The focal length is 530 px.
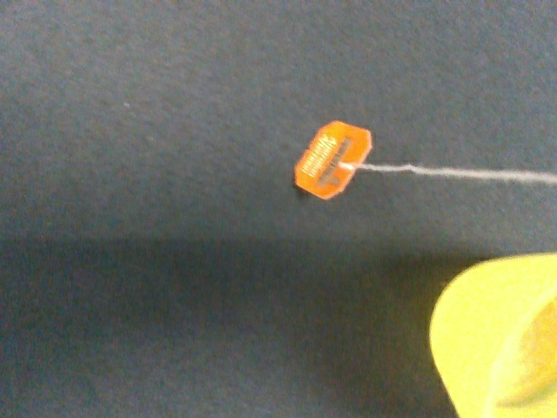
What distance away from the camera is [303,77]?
0.653ft

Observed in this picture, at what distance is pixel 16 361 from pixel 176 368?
6.0cm

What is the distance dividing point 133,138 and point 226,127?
35 mm

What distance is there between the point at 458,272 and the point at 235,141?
97 mm

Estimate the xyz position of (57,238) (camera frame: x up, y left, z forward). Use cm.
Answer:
(-1.1, 8.4, 20.1)

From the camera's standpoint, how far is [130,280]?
20.1 cm

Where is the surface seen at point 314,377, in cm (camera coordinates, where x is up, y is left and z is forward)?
(-6.3, -1.3, 19.9)

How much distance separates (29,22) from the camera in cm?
20.2

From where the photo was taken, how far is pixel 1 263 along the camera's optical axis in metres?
0.202

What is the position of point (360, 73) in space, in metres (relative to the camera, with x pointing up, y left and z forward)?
(0.051, -0.030, 0.199)

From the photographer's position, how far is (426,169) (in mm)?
198

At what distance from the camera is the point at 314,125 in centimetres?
19.9

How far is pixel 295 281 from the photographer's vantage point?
199mm

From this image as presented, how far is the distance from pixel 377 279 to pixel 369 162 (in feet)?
0.145

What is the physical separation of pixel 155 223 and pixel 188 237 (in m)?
0.014

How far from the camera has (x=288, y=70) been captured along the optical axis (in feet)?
0.653

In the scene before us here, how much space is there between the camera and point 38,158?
20.2 cm

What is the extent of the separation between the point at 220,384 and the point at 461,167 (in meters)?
0.121
